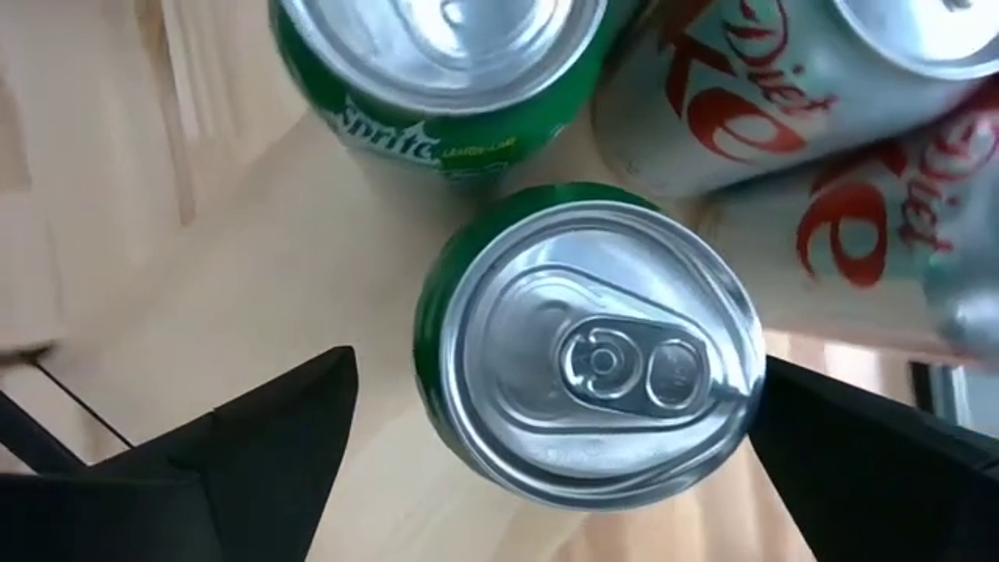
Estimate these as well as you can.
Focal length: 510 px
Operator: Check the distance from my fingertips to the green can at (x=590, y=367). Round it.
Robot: ~2 centimetres
